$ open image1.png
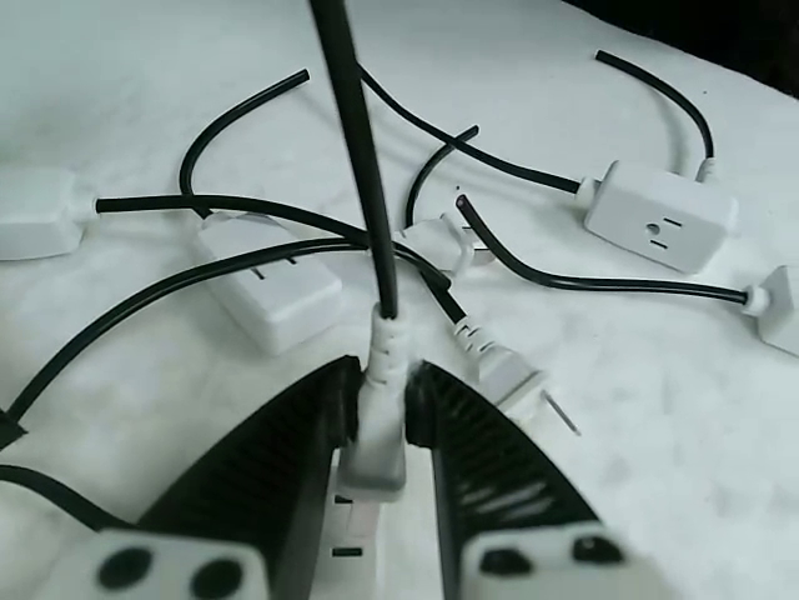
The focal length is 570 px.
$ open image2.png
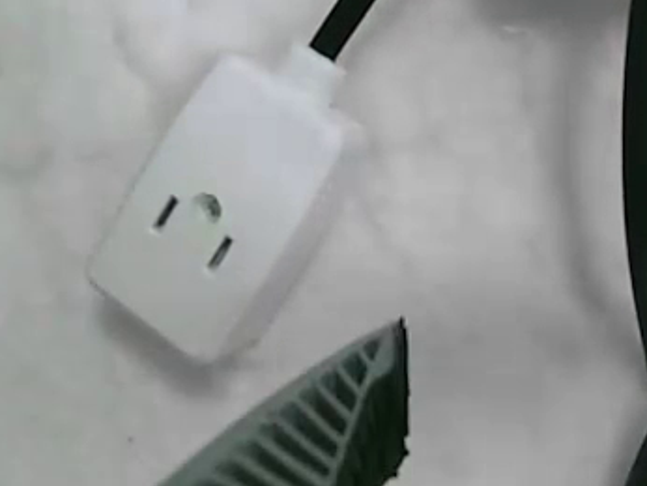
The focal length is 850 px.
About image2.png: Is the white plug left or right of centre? left
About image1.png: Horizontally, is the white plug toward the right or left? left
